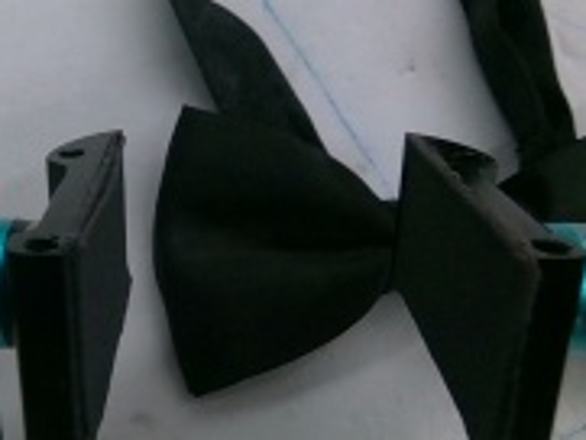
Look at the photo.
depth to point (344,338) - 13.2 cm
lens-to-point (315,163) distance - 10.7 cm
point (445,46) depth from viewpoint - 15.4 cm
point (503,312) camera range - 7.7 cm
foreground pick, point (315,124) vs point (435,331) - point (435,331)
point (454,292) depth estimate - 8.8 cm
